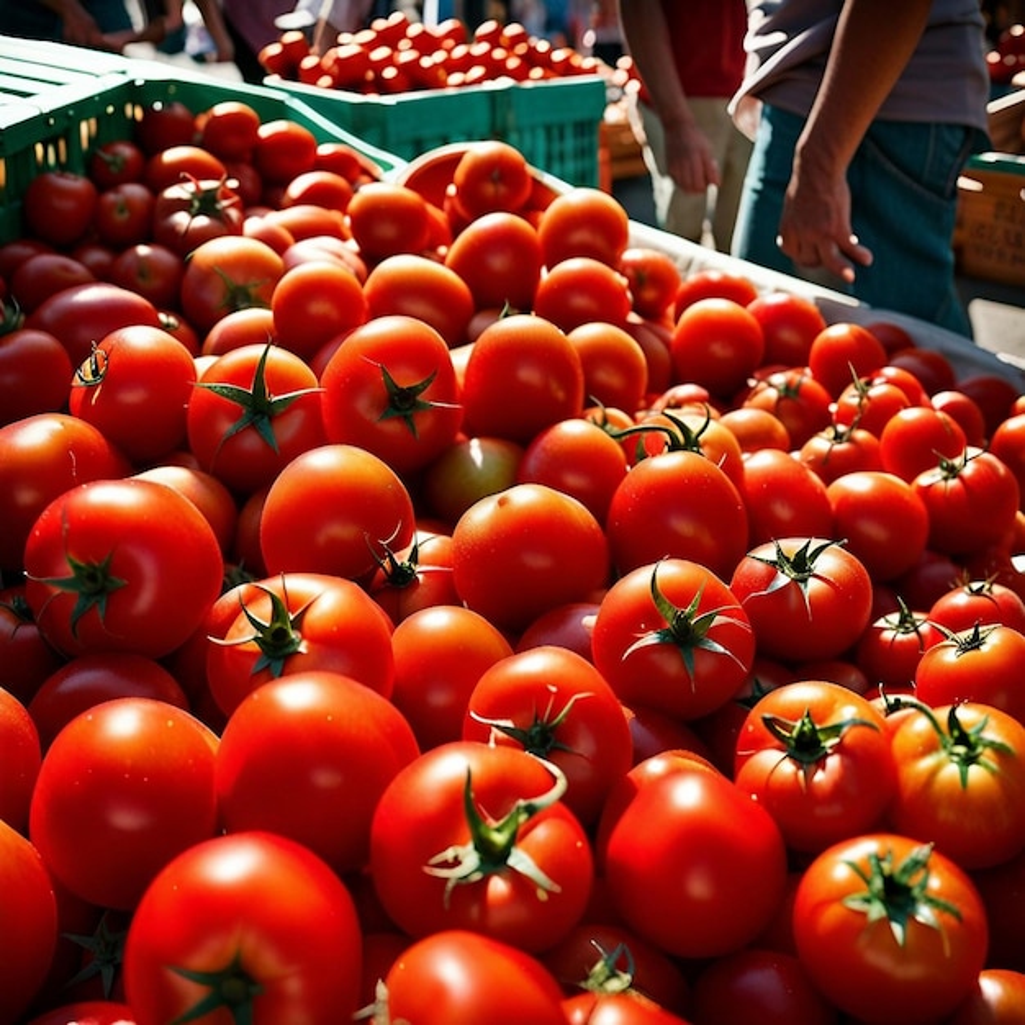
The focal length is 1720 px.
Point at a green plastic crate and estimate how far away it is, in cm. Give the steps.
Position in the image: (474, 118)
Endpoints: (267, 82), (598, 128)
Span in pixels = sqrt((598 - 267)^2 + (128 - 82)^2) = 334 px
Real span ≈ 60.9 cm
Depth = focal length * real span / span in pixels = 1720 * 60.9 / 334 = 313.6 cm
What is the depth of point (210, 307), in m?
2.013
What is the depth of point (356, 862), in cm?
139.2
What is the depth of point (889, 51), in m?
2.101
